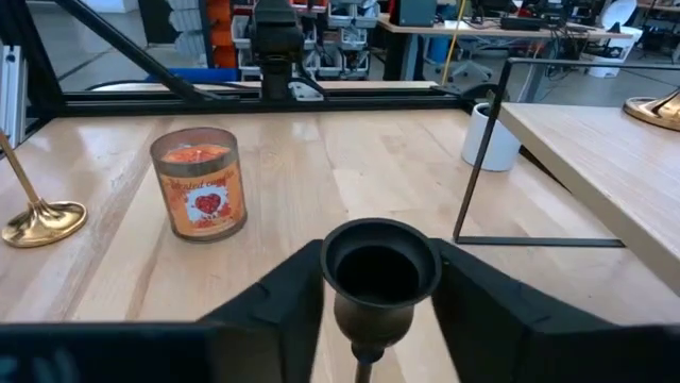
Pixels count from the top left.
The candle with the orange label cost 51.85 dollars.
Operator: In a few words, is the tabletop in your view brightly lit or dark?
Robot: Brightly lit
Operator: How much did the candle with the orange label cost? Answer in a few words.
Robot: 51.85 dollars
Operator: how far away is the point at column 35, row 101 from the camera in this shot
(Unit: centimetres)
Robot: Around 52.7 cm.
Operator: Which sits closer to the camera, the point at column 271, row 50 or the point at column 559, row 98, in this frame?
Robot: The point at column 271, row 50 is closer.
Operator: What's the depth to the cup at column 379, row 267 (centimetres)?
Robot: Estimated at 10.1 cm.
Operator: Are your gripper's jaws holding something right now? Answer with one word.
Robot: Yes
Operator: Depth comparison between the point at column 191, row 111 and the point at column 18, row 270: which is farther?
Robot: The more distant is the point at column 191, row 111.
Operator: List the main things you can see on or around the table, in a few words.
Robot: Candle, black candlestick-like object, brass-coloured bases, white cup, black frame
